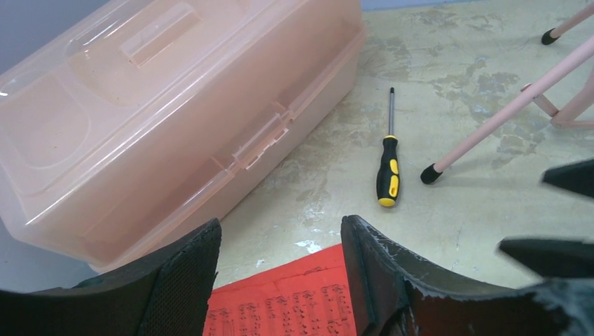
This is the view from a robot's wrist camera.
If the screwdriver @ x=389, y=176 were pushed sideways toward the image's middle, would it go left or right? left
Counting everything to the gripper's left as seen by the camera, is the screwdriver @ x=389, y=176 one of the things counted? no
